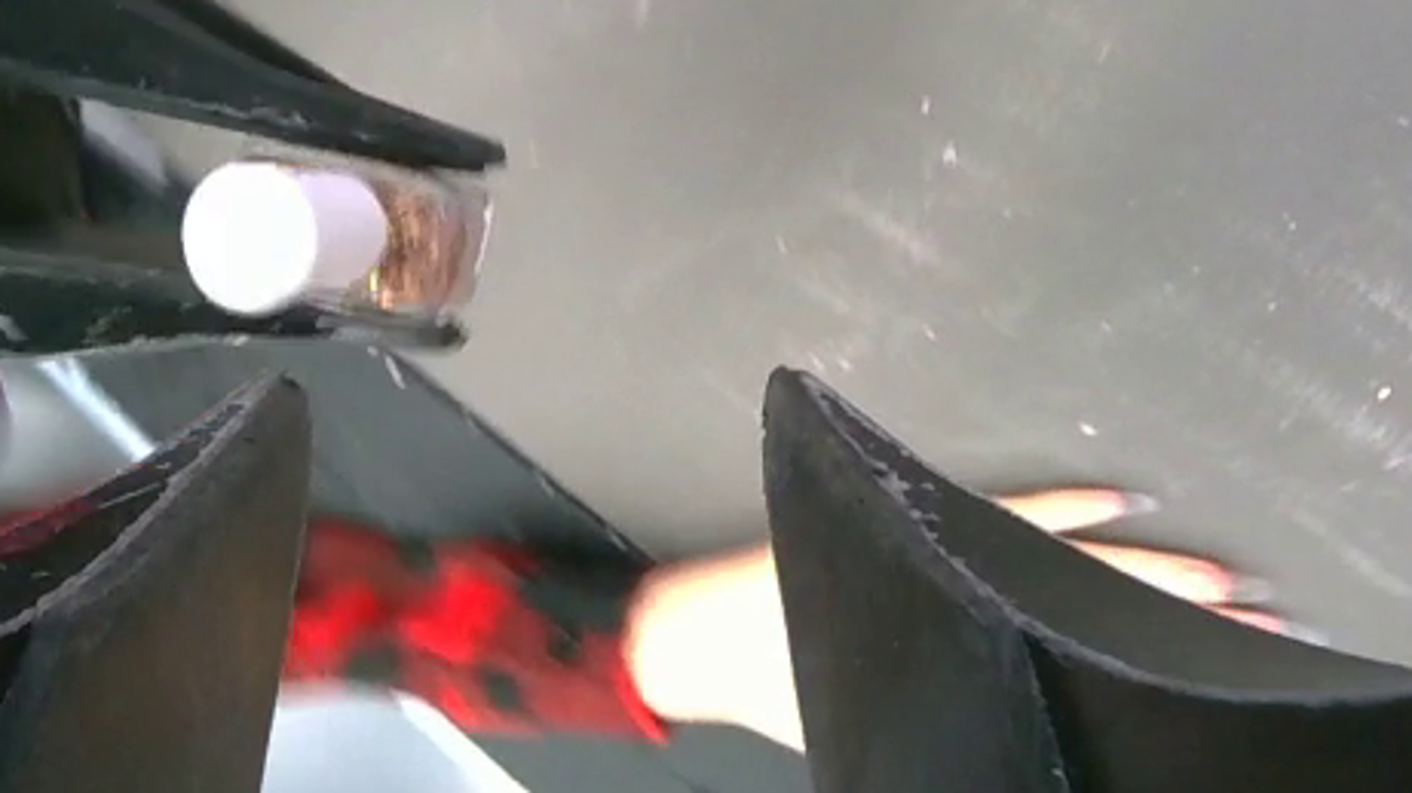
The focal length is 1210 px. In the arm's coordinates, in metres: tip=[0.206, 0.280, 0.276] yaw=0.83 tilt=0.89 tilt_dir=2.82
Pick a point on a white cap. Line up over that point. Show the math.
White cap: at (274, 234)
Going straight down, the gripper lands at: (919, 229)
Gap right in the image ~ -0.019 m
Gap up in the image ~ 0.021 m
Image right, in the arm's axes = (cos(yaw), sin(yaw)) = (cos(0.83), sin(0.83)) = (0.675, 0.738)
Image up, in the arm's axes = (-sin(yaw), cos(yaw)) = (-0.738, 0.675)
Move = gap right * image right + gap up * image up = -0.019 * (0.675, 0.738) + 0.021 * (-0.738, 0.675) = (-0.028, 0.000) m
New position = tip + move = (0.206, 0.280) + (-0.028, 0.000) = (0.178, 0.280) m
Distance to move = sqrt((-0.028)**2 + 0.000**2) = 0.028 m
Lined up to begin with (within 0.02 m)? 0.028 >= 0.02, so no
